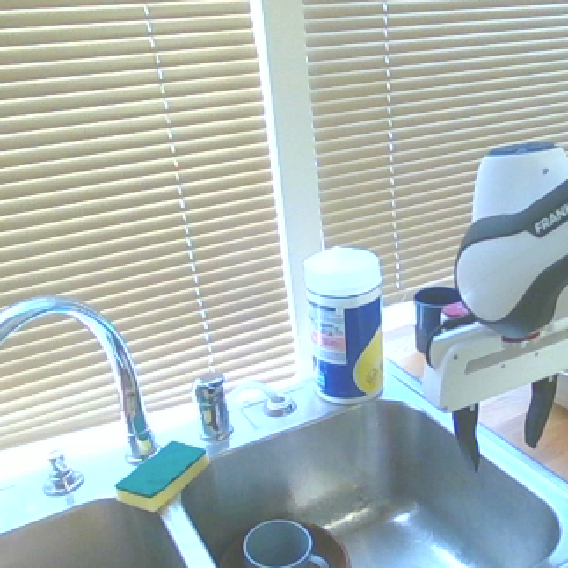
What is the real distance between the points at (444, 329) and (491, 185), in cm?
14.4
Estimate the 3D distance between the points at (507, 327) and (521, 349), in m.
0.18
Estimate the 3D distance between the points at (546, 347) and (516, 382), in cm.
4.9
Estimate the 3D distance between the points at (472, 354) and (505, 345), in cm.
4.2
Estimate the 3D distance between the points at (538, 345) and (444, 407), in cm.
12.6
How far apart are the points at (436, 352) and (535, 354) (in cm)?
11.9
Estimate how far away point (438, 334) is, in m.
0.68
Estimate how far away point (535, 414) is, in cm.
78.6
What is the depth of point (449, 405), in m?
0.69
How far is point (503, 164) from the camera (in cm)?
62.1
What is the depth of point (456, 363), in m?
0.68
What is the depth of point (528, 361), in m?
0.73
